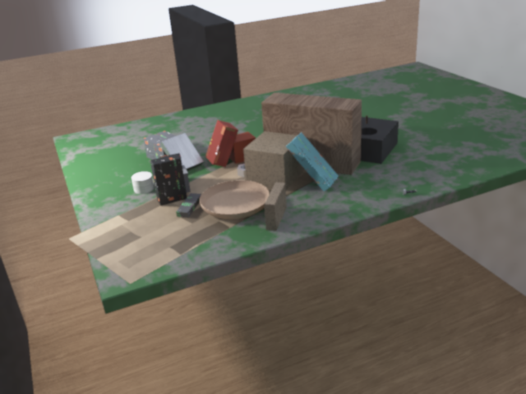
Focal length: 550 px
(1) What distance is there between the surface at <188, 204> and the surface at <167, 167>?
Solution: About 3 inches
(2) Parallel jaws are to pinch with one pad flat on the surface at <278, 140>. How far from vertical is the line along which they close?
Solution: About 0°
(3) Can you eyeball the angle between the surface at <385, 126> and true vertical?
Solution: About 90°
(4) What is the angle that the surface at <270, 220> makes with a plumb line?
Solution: About 0°
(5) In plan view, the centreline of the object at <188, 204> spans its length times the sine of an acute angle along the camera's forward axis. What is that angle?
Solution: About 75°
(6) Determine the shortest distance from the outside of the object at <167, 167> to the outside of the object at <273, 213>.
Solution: About 7 inches
